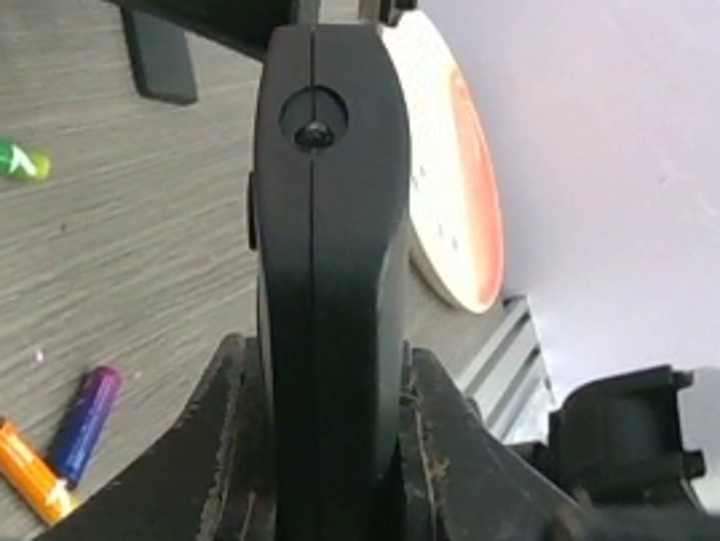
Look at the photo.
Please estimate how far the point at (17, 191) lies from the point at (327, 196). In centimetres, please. around 26.3 cm
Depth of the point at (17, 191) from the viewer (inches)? around 12.9 in
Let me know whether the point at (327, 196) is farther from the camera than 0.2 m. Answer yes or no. no
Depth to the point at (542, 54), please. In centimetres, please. around 79.0 cm
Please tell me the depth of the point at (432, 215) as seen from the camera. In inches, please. around 26.1 in
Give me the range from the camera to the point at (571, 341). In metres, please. around 0.849 m
